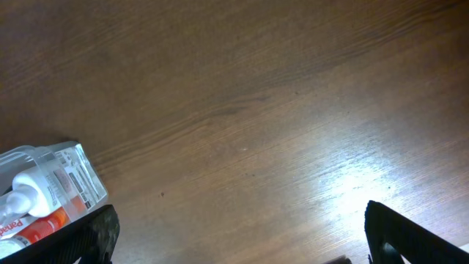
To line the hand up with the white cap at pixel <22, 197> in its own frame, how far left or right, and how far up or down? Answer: 24.4 cm to the left; 11.2 cm down
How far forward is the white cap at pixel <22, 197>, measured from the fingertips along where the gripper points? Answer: 14.2 cm
